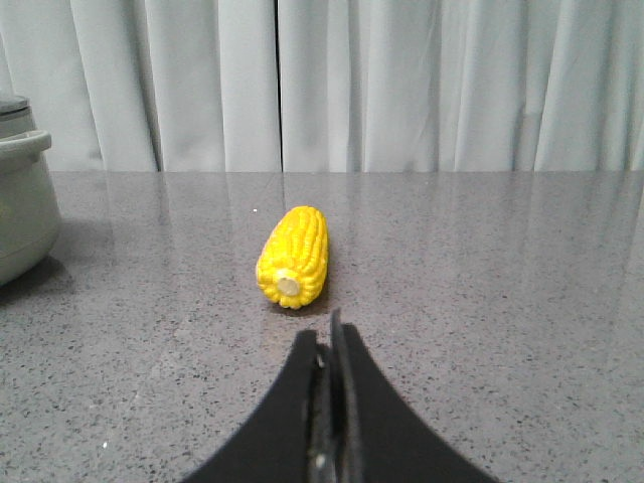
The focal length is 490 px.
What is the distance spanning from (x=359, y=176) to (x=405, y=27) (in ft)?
0.71

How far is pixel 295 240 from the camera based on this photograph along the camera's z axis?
1.217 feet

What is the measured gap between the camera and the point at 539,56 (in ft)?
2.29

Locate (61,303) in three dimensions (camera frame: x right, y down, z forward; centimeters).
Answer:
(-19.6, 5.6, 38.2)

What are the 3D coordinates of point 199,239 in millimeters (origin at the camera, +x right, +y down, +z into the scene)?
(-122, 11, 507)

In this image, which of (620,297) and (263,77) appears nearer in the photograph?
(620,297)

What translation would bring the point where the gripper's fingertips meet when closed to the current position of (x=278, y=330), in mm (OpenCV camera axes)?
(-31, 37, 224)

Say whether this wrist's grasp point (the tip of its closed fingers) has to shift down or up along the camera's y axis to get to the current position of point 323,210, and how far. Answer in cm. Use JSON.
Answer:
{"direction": "up", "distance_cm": 5.5}

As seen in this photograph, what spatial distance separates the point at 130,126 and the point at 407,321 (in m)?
0.59

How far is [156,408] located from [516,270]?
0.31 meters

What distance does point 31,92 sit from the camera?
754 millimetres

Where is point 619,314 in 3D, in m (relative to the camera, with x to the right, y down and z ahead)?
(0.212, 0.060, 0.353)

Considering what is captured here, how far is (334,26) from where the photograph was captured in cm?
69.6

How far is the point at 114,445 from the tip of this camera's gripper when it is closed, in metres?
0.18

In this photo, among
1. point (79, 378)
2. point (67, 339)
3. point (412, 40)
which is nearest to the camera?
point (79, 378)

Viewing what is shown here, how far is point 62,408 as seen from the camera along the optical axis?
270mm

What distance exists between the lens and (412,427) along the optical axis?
74 millimetres

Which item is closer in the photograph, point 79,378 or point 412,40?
point 79,378

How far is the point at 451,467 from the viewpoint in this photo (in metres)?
0.06

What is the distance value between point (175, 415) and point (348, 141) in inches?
21.91

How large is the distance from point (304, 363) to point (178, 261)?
0.38 m

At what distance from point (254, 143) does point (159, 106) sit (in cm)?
15.0

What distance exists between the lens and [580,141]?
28.82 inches

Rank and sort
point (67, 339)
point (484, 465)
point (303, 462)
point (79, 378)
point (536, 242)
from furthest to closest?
point (536, 242) → point (67, 339) → point (79, 378) → point (484, 465) → point (303, 462)

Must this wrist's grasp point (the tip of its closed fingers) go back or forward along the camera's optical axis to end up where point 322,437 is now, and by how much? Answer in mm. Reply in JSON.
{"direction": "back", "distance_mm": 29}

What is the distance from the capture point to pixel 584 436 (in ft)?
0.80

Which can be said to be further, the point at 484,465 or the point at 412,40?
the point at 412,40
